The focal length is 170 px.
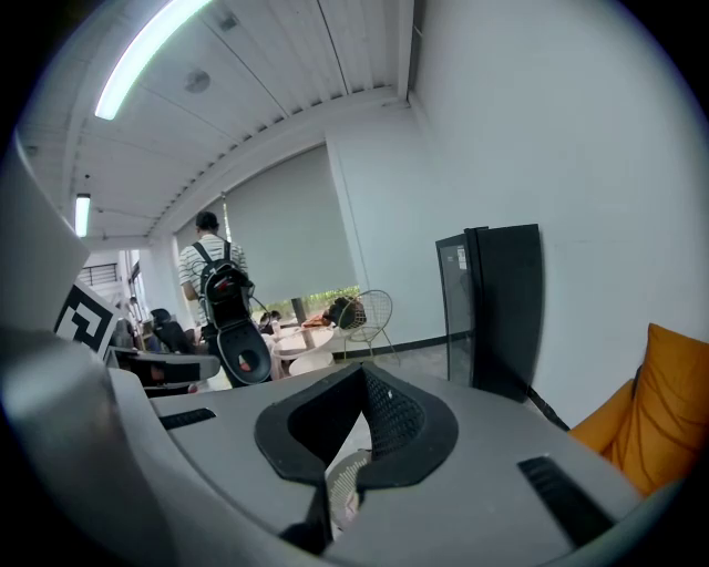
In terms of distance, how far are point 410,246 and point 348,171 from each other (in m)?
0.98

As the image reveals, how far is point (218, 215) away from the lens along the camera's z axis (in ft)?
6.40

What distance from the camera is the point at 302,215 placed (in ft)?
5.77

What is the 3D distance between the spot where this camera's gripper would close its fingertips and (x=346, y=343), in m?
1.77

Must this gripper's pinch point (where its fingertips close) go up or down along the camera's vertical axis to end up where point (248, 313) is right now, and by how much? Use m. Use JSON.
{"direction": "down", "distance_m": 0.160}

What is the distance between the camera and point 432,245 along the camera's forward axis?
1.46 m

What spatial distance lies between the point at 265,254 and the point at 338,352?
59.58 inches

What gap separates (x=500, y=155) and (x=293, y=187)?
1.98 m

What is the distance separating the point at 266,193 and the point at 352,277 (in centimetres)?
156.3

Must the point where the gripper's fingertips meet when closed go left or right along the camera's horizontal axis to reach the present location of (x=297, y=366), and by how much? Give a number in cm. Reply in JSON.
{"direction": "left", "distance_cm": 65.4}

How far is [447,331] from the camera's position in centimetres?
100.1

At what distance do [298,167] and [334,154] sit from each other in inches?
20.32

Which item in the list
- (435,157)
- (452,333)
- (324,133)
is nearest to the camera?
(452,333)

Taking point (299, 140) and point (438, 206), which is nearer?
point (438, 206)

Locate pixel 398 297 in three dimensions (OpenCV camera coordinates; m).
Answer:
(0.321, 0.120, 1.599)

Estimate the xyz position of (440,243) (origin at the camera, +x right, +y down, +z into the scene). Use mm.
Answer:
(416, -233, 867)

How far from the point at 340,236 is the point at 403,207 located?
27.94 inches

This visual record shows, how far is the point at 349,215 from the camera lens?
5.098 ft

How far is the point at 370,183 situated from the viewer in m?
1.46

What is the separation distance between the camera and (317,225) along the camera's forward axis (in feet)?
5.74

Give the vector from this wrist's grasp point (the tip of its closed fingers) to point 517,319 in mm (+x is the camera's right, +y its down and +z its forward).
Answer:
(694, 102, 483)

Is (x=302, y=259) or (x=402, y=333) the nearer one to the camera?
(x=402, y=333)

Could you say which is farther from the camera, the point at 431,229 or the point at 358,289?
the point at 358,289

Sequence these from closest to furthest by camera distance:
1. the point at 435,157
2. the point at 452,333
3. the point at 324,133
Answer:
the point at 452,333 < the point at 435,157 < the point at 324,133

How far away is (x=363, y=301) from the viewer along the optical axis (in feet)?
5.46

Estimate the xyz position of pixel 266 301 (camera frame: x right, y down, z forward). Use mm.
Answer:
(-1319, 224, 2036)

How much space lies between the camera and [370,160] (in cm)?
142.4
